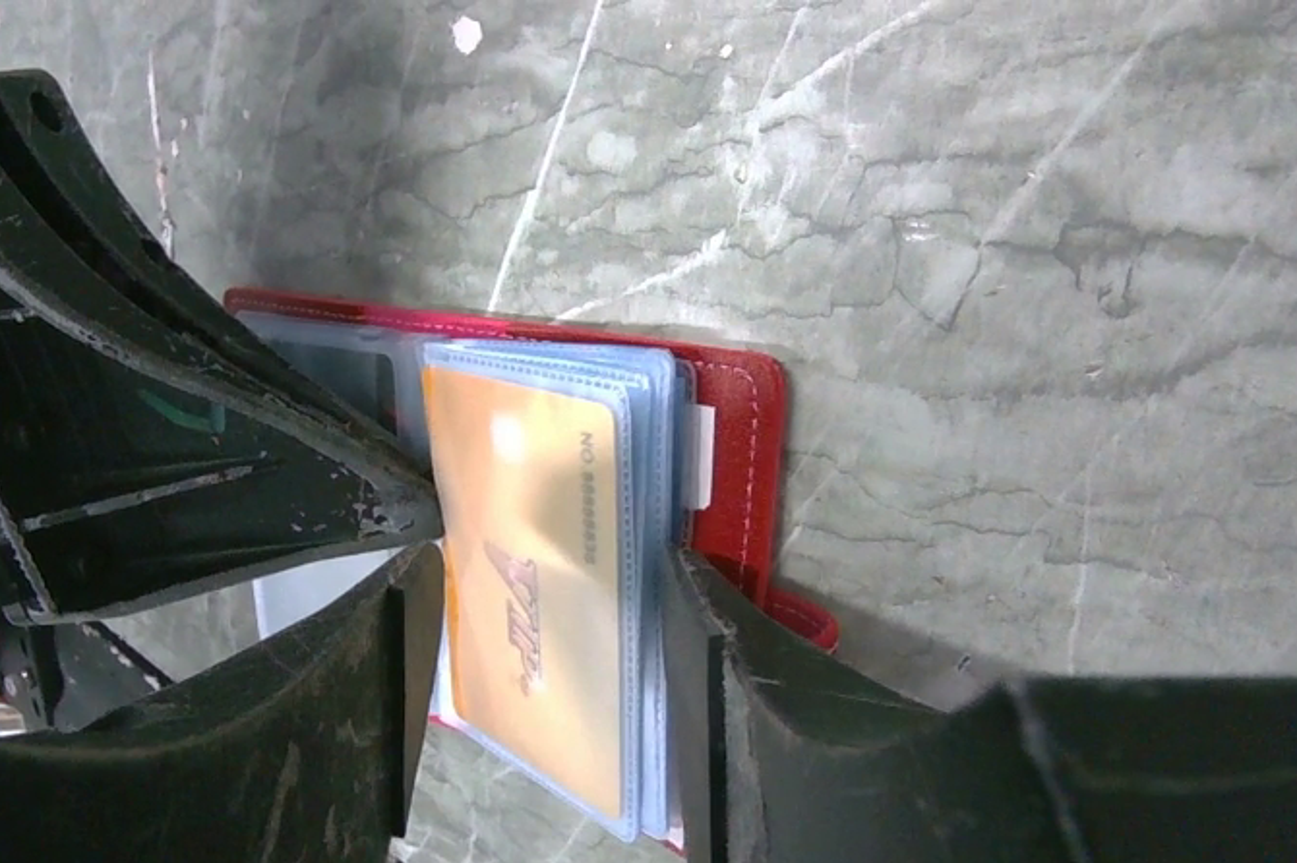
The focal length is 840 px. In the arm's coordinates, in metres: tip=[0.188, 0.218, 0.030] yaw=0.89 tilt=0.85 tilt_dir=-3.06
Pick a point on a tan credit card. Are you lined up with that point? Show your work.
Tan credit card: pixel (523, 440)
Going straight down, the gripper lands at: (576, 552)
Offset right in the image ≈ -0.013 m
Offset up in the image ≈ 0.019 m
Image right, in the arm's axes = (cos(yaw), sin(yaw)) = (cos(0.89), sin(0.89)) = (0.629, 0.777)
Image up, in the arm's axes = (-sin(yaw), cos(yaw)) = (-0.777, 0.629)
Move = offset right × image right + offset up × image up = -0.013 × (0.629, 0.777) + 0.019 × (-0.777, 0.629) = (-0.023, 0.002) m
New position = tip + move = (0.188, 0.218) + (-0.023, 0.002) = (0.165, 0.220) m
Distance to move = √((-0.023)² + 0.002²) = 0.023 m
Lined up (within 0.02 m)? 0.023 ≥ 0.02, so no
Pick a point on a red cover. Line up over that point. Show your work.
Red cover: pixel (740, 376)
Going straight down, the gripper lands at: (576, 552)
Offset right in the image ≈ 0.024 m
Offset up in the image ≈ 0.034 m
Image right, in the arm's axes = (cos(yaw), sin(yaw)) = (cos(0.89), sin(0.89)) = (0.629, 0.777)
Image up, in the arm's axes = (-sin(yaw), cos(yaw)) = (-0.777, 0.629)
Move = offset right × image right + offset up × image up = 0.024 × (0.629, 0.777) + 0.034 × (-0.777, 0.629) = (-0.011, 0.040) m
New position = tip + move = (0.188, 0.218) + (-0.011, 0.040) = (0.177, 0.258) m
Distance to move = √((-0.011)² + 0.040²) = 0.041 m
Already lined up (within 0.02 m)? 0.041 ≥ 0.02, so no
